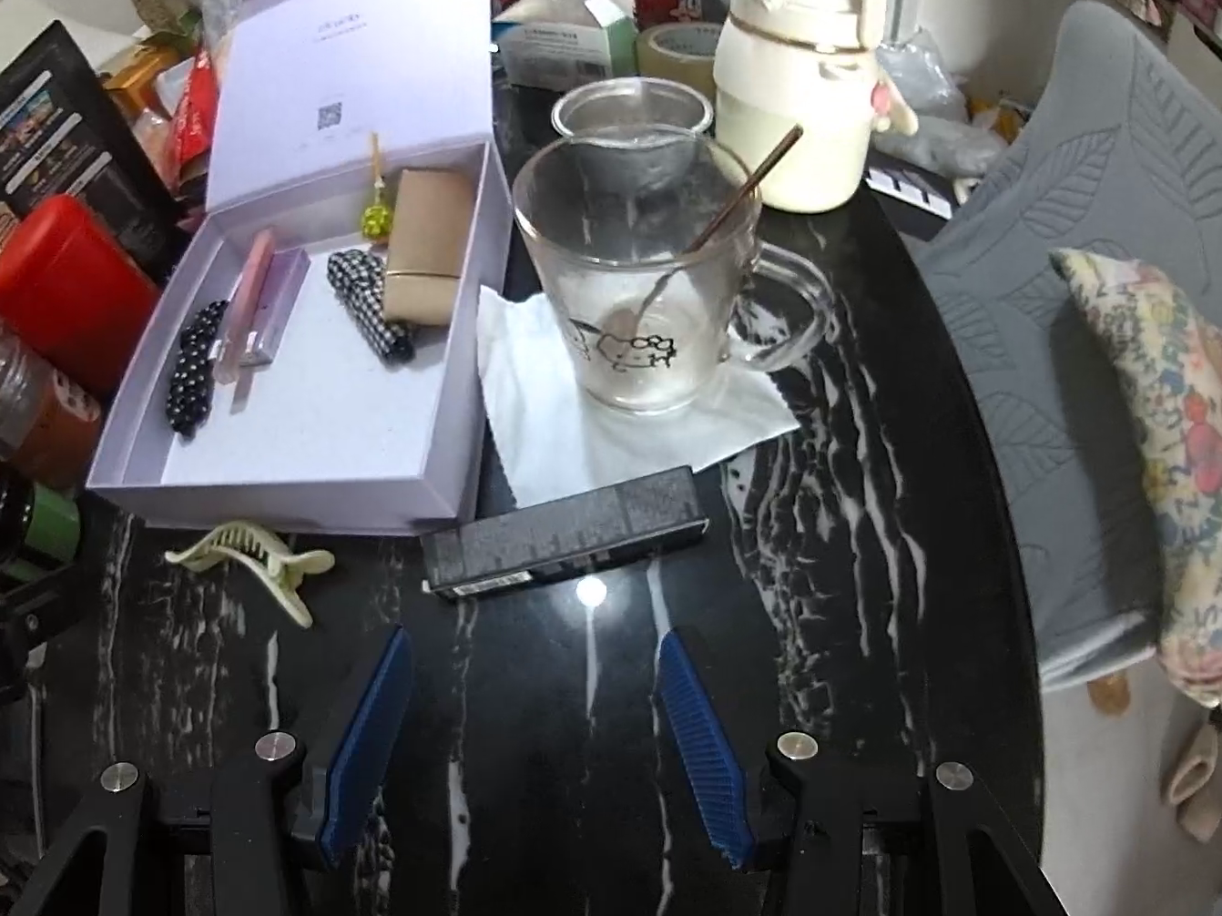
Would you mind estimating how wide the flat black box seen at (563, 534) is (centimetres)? ~3.3 centimetres
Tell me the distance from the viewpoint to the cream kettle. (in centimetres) ~18.6 centimetres
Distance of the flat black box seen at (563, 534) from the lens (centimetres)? ~22.1 centimetres
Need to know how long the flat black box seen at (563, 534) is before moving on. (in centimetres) ~11.4 centimetres
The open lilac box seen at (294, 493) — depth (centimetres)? ~22.0 centimetres
